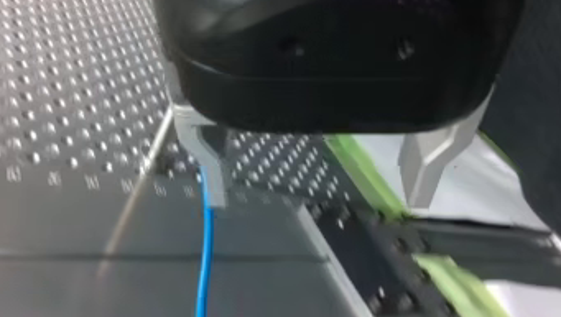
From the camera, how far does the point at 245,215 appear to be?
329 mm

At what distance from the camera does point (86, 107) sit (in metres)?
0.341

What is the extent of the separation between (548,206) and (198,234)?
0.536 m

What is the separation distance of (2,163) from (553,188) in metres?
0.639

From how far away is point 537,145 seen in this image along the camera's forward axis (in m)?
0.736

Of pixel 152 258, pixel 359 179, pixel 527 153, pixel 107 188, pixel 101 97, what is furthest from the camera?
pixel 527 153

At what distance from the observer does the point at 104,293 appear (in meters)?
0.229

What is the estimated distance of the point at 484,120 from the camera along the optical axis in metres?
0.868

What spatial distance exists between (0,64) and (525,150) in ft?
2.312

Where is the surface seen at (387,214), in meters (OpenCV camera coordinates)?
(0.092, 0.048, 0.428)

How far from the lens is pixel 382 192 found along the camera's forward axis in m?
0.458

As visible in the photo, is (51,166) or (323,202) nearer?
(51,166)

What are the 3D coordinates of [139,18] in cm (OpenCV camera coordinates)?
(-14.2, -14.0, 50.6)

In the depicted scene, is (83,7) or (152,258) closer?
(152,258)

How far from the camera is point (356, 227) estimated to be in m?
0.376

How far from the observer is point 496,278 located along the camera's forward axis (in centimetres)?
44.8

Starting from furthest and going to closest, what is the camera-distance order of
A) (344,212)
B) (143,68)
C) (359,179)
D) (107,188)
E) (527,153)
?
(527,153), (359,179), (143,68), (344,212), (107,188)

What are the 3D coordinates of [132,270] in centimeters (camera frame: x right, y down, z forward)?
(-7.3, 5.5, 24.7)

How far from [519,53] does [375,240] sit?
22.89 inches

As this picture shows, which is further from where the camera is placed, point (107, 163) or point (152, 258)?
point (107, 163)

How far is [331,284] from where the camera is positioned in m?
0.314

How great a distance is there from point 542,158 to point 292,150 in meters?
0.444

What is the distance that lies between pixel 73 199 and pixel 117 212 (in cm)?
2.4
